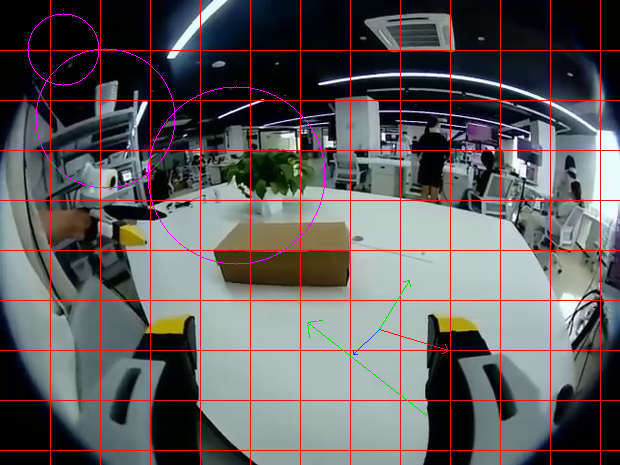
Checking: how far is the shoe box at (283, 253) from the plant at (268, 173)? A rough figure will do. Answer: 49 centimeters.
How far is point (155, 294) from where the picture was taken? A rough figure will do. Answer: 40 centimeters.
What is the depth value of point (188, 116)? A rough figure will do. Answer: 467 centimeters.
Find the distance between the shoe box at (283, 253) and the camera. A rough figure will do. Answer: 41 centimeters.
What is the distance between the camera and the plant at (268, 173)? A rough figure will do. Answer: 80 centimeters.
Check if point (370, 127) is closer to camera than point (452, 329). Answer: No.
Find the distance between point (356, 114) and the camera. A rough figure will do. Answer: 498 centimeters.
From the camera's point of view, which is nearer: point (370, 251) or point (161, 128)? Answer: Point (370, 251).
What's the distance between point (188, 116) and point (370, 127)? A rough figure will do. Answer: 542 centimeters.
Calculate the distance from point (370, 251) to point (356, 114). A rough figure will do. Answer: 561 centimeters.
